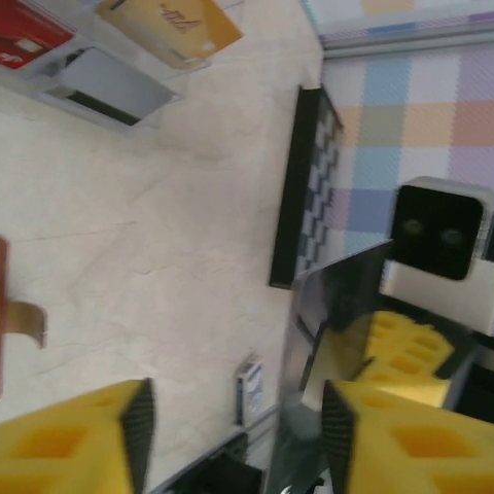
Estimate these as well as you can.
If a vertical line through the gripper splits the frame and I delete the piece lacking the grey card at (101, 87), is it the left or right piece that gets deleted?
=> Right.
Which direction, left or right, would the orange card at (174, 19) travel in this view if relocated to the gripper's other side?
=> Right.
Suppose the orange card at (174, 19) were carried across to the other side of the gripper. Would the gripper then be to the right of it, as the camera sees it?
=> No.
